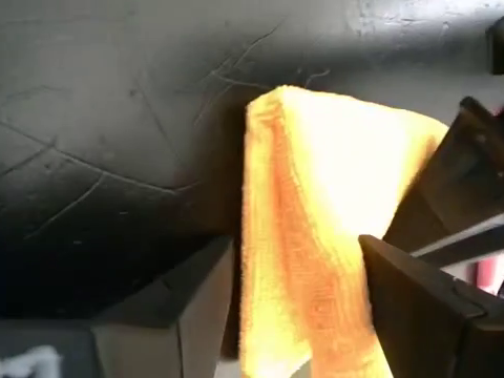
tool-frame up/down offset to the towel at (x=311, y=189) (cm; positive means down) ... -2.1
the towel at (x=311, y=189) camera range (cm) ... 9.8
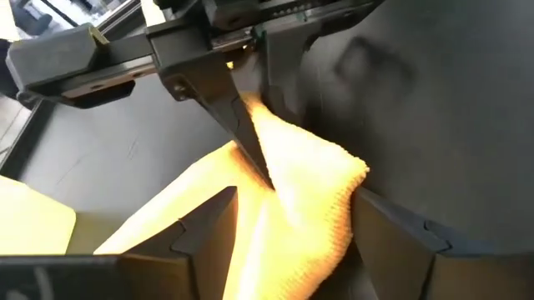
the small soft orange microfiber towel at (x=291, y=192) camera range (cm) ... 12.2
